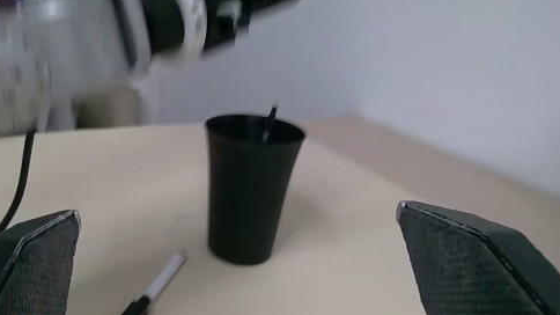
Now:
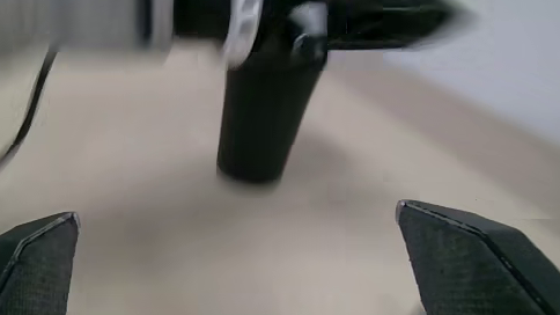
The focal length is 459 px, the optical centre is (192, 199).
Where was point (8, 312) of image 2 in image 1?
on the gripper
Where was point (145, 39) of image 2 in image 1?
moved
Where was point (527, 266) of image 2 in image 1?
on the gripper
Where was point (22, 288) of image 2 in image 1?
on the gripper
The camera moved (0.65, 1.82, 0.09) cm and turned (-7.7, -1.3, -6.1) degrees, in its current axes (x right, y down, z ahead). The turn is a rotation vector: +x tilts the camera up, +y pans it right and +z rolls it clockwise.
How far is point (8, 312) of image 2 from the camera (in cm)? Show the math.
Match in image 1: it moves with the camera, so can't triangulate
Depth ≈ 6.6 cm
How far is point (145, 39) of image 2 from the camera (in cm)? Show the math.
Match in image 1: it moved, so can't triangulate
Depth ≈ 22.7 cm
